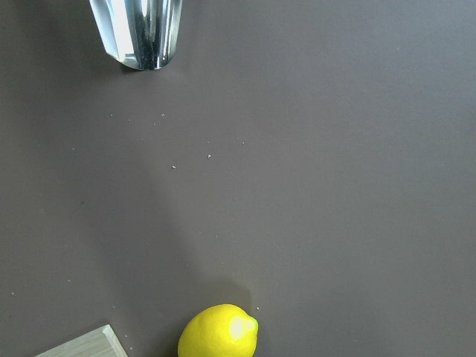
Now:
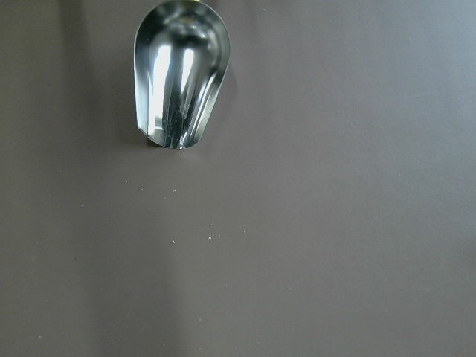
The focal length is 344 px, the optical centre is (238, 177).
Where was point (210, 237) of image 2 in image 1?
[209, 155]
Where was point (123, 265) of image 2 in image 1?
[129, 199]
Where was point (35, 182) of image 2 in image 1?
[20, 135]
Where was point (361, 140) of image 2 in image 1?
[350, 19]
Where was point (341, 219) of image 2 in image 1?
[341, 110]
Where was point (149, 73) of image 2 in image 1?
out of view
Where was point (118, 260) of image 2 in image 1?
[124, 195]
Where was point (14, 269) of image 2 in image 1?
[26, 223]
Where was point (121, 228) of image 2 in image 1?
[118, 164]
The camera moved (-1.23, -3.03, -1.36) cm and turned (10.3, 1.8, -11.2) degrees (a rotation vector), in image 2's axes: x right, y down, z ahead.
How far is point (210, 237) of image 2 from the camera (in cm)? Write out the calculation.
Match in image 1: (209, 155)
Lens distortion: small
With the camera's turn undone = (209, 155) rotated by (-10.3, -1.8, 11.2) degrees = (197, 210)
Shift in y = 210 − 237 = -27 px
Pixels from centre = 210 − 177 = 33 px
Depth = (focal length × move down − pixels from centre × move ahead) ÷ shift = (344 × (-3.03) − 33 × (-1.36)) ÷ (-27) = (-1042.32 − (-44.88)) ÷ (-27) = -997.44 ÷ (-27) = 36.9 cm
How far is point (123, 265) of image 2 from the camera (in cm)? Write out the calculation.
Match in image 1: (129, 199)
Lens distortion: small
With the camera's turn undone = (129, 199) rotated by (-10.3, -1.8, 11.2) degrees = (106, 239)
Shift in y = 239 − 265 = -26 px
Pixels from centre = 239 − 177 = 62 px
Depth = (focal length × move down − pixels from centre × move ahead) ÷ shift = (344 × (-3.03) − 62 × (-1.36)) ÷ (-26) = (-1042.32 − (-84.32)) ÷ (-26) = -958 ÷ (-26) = 36.8 cm
